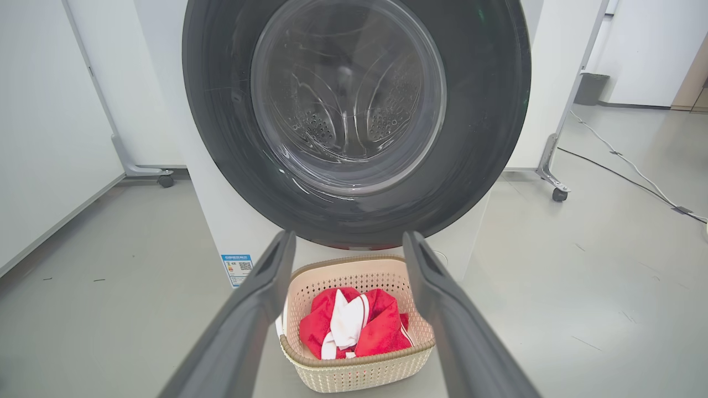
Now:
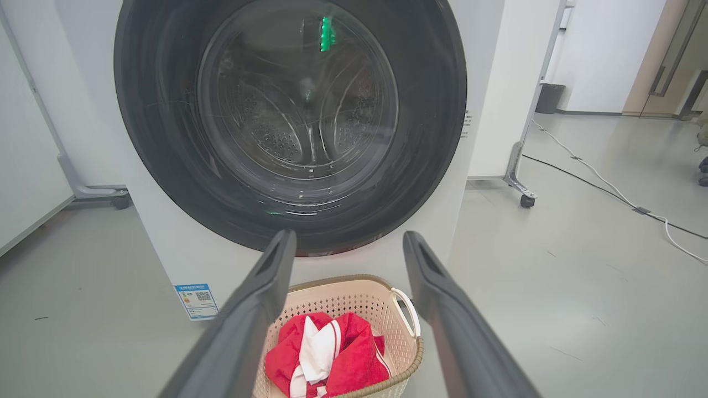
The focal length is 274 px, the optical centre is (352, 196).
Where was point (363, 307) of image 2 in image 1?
[389, 286]
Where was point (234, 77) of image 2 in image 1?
[281, 66]
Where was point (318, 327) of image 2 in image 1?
[348, 300]
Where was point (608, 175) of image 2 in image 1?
[649, 172]
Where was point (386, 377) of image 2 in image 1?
[408, 346]
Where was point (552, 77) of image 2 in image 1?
[595, 66]
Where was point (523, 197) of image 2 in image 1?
[556, 190]
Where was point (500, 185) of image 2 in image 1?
[532, 177]
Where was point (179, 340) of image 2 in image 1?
[221, 305]
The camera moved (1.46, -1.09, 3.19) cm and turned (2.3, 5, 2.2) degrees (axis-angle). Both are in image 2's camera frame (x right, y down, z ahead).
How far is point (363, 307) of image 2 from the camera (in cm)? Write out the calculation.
In image 1: (389, 286)
Lens distortion: small
Corrected for the turn = (389, 286) rotated by (-2.3, -5, -2.2) degrees = (369, 296)
Shift in y = 296 - 307 = -11 px
Pixels from centre = 296 - 196 = 100 px
Depth = (focal length * move down - pixels from centre * move ahead) / shift = (274 * (-1.09) - 100 * 3.19) / (-11) = (-298.66 - 319) / (-11) = -617.66 / (-11) = 56.2 cm
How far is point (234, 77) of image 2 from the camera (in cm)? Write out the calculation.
In image 1: (281, 66)
Lens distortion: small
Corrected for the turn = (281, 66) rotated by (-2.3, -5, -2.2) degrees = (252, 79)
Shift in x = 252 - 234 = 18 px
Pixels from centre = 252 - 352 = -100 px
Depth = (focal length * move right - pixels from centre * move ahead) / shift = (274 * 1.46 - (-100) * 3.19) / 18 = (400.04 - (-319)) / 18 = 719.04 / 18 = 39.9 cm
